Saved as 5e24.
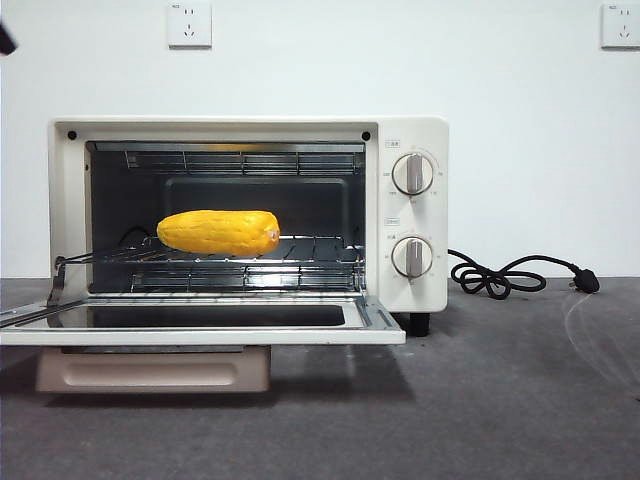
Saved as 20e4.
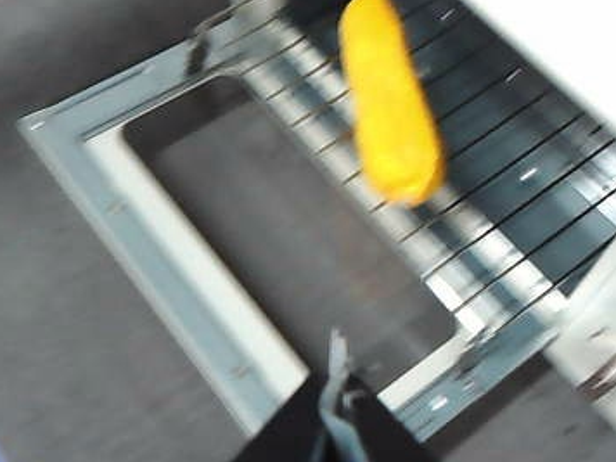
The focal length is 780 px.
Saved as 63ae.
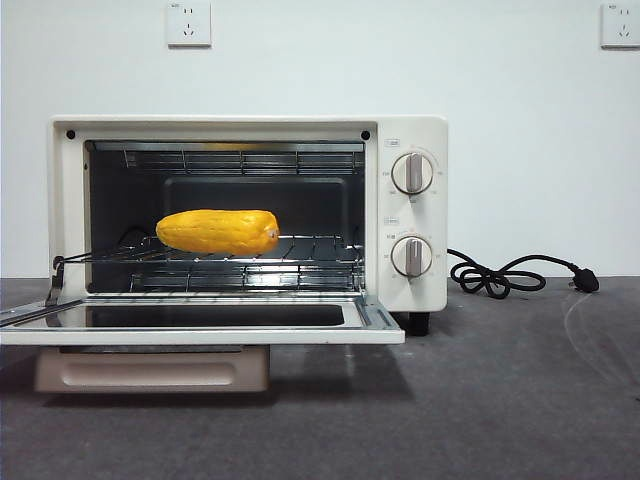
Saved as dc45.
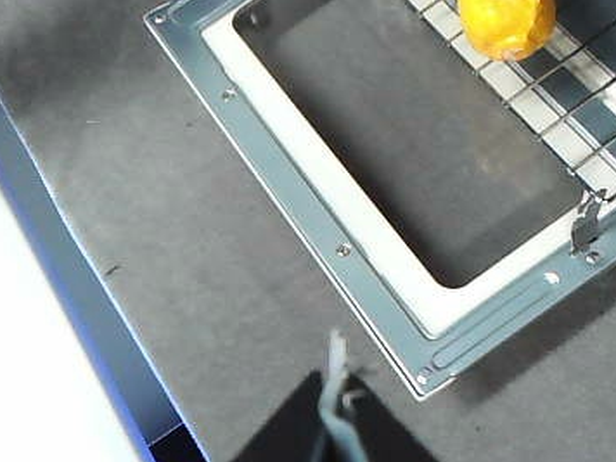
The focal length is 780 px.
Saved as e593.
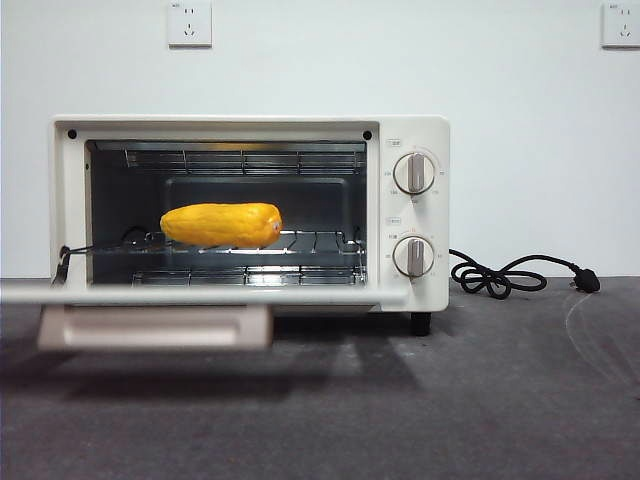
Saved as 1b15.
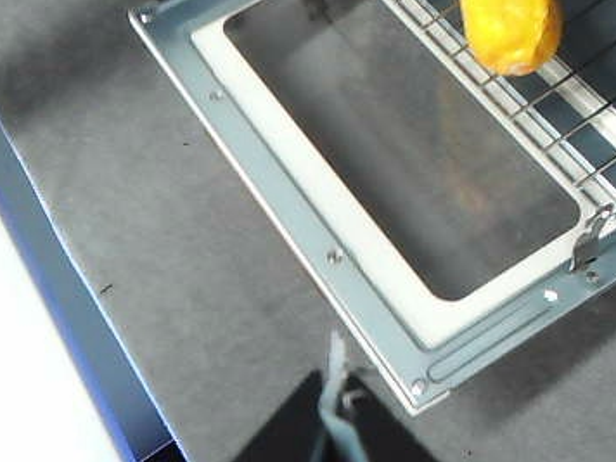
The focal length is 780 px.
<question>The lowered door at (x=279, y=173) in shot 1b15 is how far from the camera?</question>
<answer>41.0 centimeters.</answer>
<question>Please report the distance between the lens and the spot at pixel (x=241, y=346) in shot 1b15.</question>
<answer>43.2 centimeters.</answer>
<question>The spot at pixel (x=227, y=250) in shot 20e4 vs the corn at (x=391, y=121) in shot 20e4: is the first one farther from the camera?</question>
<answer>Yep.</answer>
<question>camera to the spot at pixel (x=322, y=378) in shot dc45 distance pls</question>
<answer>12.5 centimeters.</answer>
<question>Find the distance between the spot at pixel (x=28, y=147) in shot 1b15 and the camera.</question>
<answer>52.2 centimeters.</answer>
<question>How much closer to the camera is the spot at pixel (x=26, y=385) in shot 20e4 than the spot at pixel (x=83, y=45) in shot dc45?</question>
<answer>10.8 centimeters.</answer>
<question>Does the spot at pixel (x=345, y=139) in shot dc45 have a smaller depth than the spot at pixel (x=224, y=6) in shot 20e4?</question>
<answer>Yep.</answer>
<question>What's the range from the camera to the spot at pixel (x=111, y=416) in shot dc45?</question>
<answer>43.7 centimeters.</answer>
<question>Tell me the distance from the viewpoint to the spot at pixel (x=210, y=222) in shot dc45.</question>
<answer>46.6 centimeters.</answer>
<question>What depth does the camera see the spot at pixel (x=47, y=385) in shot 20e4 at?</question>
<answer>43.4 centimeters.</answer>
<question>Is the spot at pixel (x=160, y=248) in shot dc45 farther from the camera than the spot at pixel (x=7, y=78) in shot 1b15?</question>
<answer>Nope.</answer>
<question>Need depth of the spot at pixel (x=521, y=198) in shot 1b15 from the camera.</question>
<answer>43.0 centimeters.</answer>
